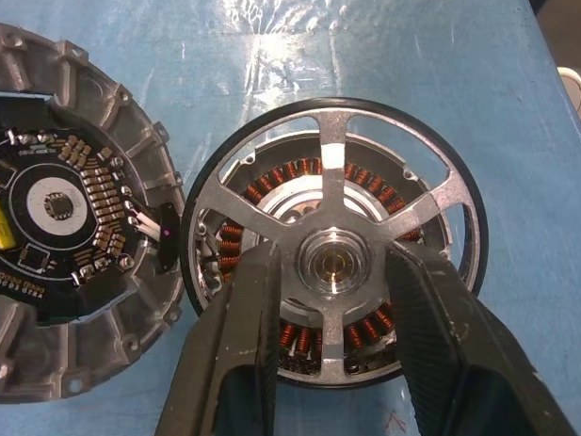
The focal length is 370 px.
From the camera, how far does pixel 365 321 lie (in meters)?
0.114

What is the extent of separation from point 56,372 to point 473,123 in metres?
0.206

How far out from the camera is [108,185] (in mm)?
113

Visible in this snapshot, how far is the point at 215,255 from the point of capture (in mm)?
129

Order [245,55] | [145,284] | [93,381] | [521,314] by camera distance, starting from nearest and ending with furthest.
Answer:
[93,381] < [145,284] < [521,314] < [245,55]

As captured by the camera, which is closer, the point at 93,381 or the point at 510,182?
the point at 93,381

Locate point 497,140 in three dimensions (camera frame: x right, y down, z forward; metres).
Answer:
(0.108, -0.040, 0.192)

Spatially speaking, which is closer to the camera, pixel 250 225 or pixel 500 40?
pixel 250 225

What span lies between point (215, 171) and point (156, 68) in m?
0.120

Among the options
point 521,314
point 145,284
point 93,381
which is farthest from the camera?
point 521,314

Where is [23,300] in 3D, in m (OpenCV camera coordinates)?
(-0.062, 0.019, 0.084)

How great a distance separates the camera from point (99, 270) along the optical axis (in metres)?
0.103

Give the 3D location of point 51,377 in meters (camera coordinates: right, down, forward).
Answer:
(-0.053, 0.035, 0.080)

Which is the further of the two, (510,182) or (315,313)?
(510,182)

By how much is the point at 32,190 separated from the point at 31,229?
10mm

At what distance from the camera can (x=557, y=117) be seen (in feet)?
0.652

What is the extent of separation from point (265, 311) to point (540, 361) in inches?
5.51

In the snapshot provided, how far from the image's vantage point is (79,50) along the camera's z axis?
10.9cm

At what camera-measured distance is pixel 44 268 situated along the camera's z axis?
90 millimetres

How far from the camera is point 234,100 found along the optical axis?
19.8 centimetres

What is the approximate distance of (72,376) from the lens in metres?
0.083

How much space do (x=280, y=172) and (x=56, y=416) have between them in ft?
0.407

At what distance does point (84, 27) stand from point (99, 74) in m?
0.133
